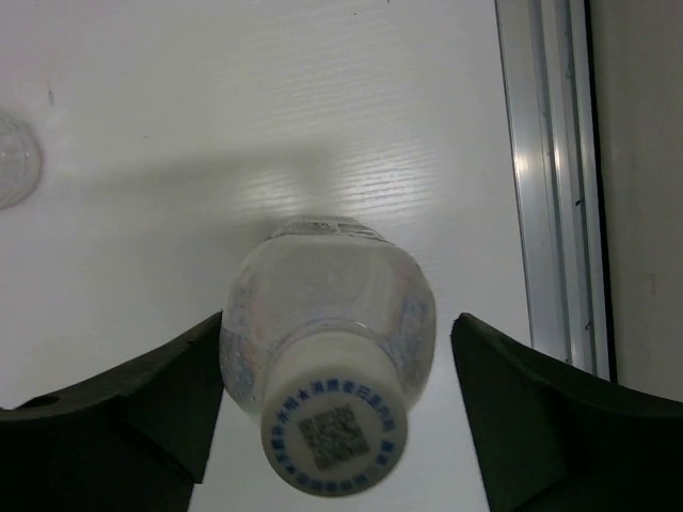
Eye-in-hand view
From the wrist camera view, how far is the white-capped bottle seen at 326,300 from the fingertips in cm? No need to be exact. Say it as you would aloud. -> five centimetres
